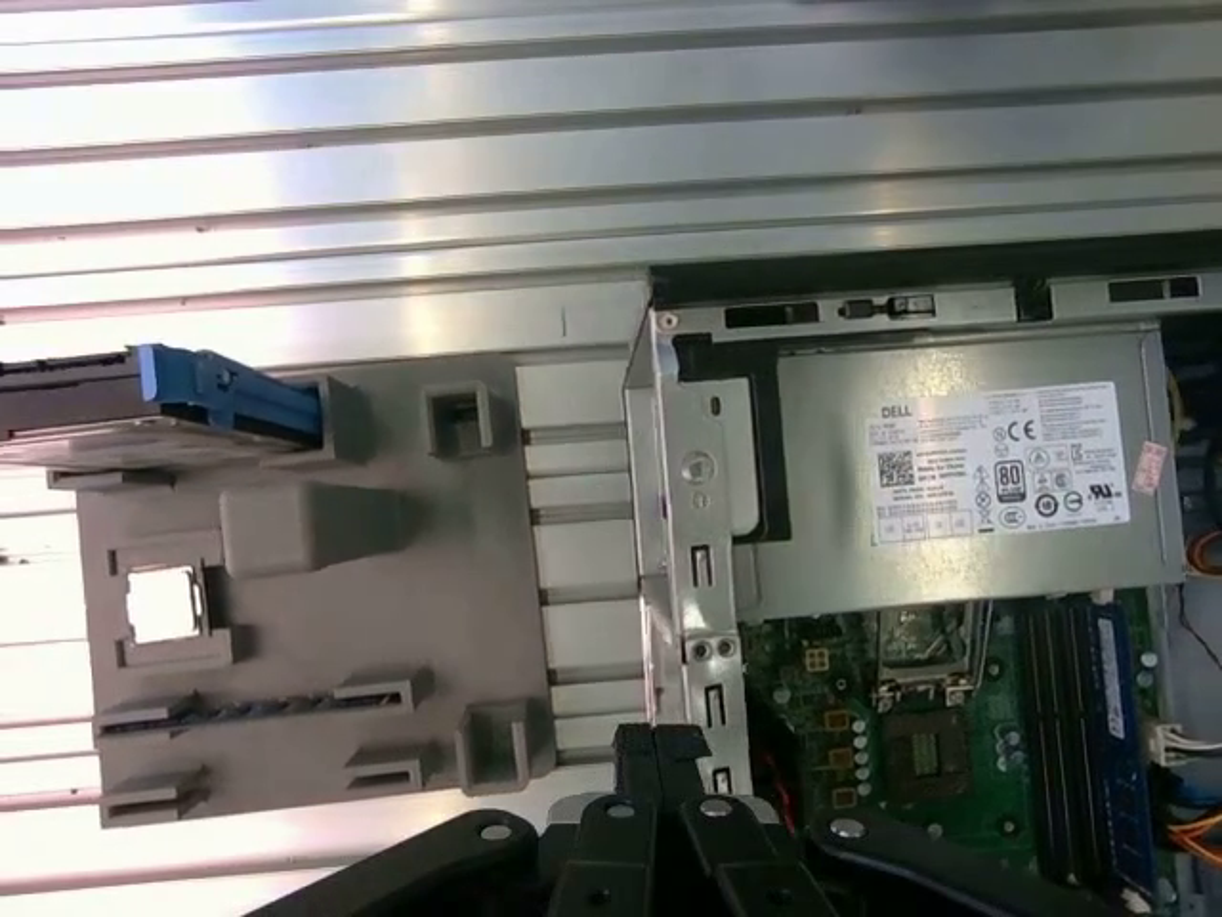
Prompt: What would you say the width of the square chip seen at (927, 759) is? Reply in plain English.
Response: The estimated width of the square chip seen at (927, 759) is 4.1 centimeters.

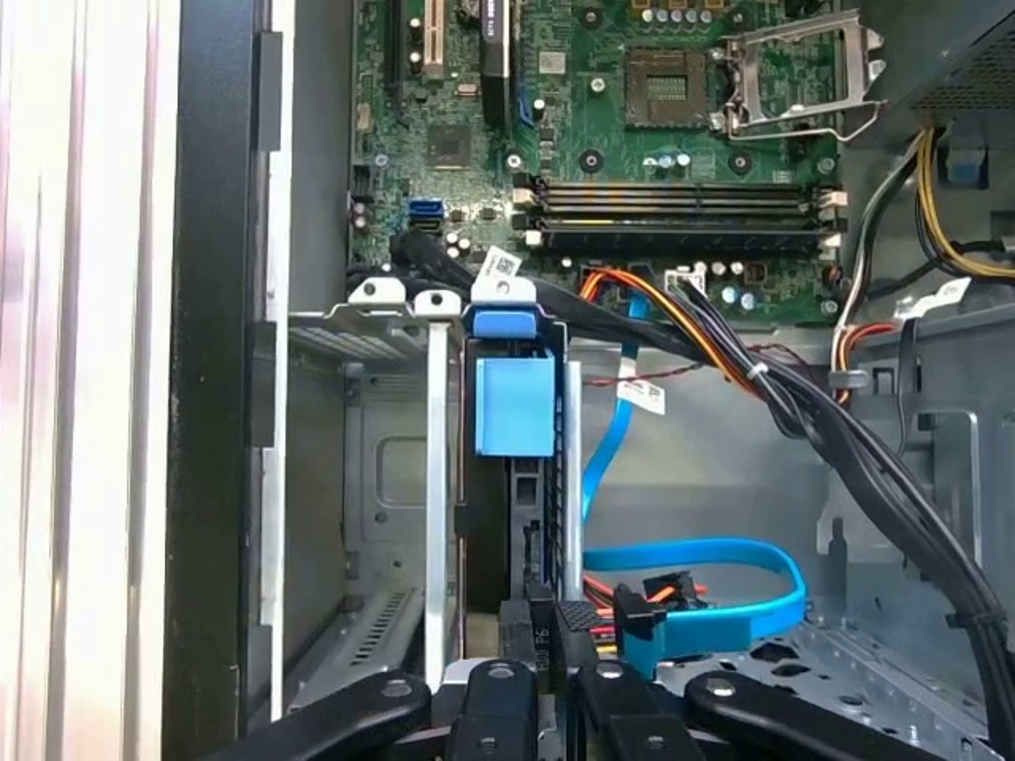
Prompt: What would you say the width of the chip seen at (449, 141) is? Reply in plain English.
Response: The estimated width of the chip seen at (449, 141) is 2.1 centimeters.

